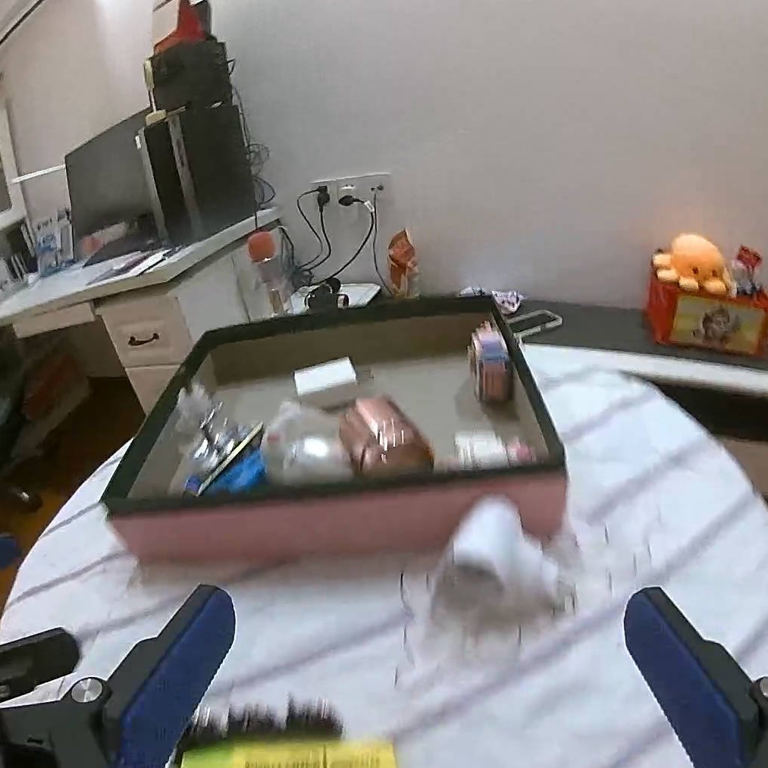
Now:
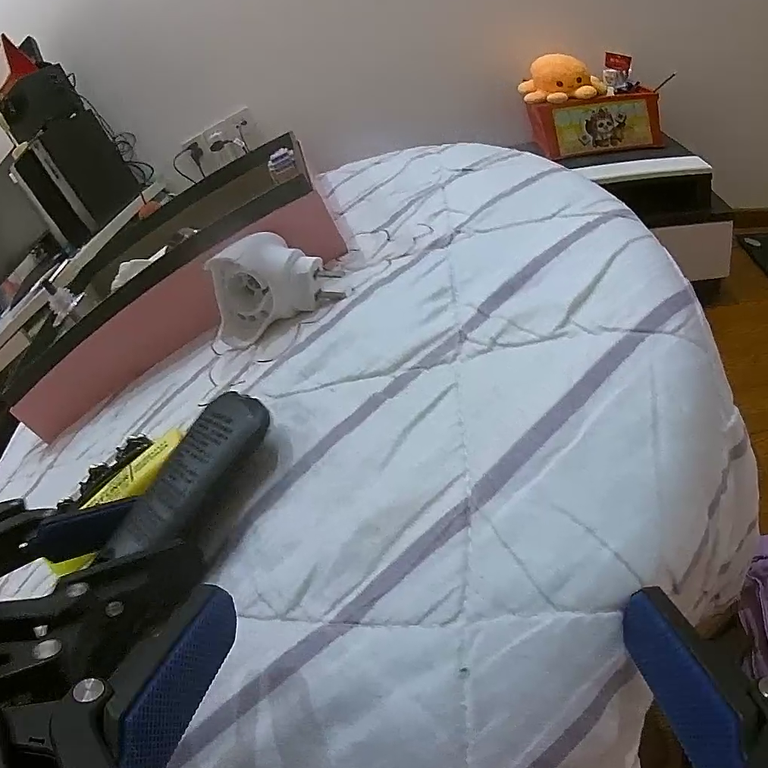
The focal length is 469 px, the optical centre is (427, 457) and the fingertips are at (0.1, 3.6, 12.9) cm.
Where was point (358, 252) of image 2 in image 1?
[575, 544]
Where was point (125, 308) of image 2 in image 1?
[307, 503]
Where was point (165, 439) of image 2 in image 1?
[373, 748]
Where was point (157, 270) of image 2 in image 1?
[368, 485]
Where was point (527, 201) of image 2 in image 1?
[734, 548]
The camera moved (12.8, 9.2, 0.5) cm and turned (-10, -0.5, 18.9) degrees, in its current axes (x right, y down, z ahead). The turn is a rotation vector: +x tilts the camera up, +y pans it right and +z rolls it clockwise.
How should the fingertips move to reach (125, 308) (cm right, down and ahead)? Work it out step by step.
Same point in image 1: (307, 503)
Lens distortion: too large to triangulate
Estimated depth: about 23.1 cm
Right of the camera: about -18.4 cm
Down from the camera: about -9.1 cm
Offset = (right, down, depth) - fingertips = (-18.4, -9.1, 23.1) - (0.1, 3.6, 12.9) = (-18.5, -12.7, 10.2) cm
Between the fingers? no
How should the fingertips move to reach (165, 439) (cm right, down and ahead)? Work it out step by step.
Same point in image 1: (373, 748)
Lens distortion: too large to triangulate
Estimated depth: about 18.7 cm
Right of the camera: about -11.8 cm
Down from the camera: about -0.8 cm
Offset = (right, down, depth) - fingertips = (-11.8, -0.8, 18.7) - (0.1, 3.6, 12.9) = (-11.9, -4.4, 5.8) cm
Between the fingers? no
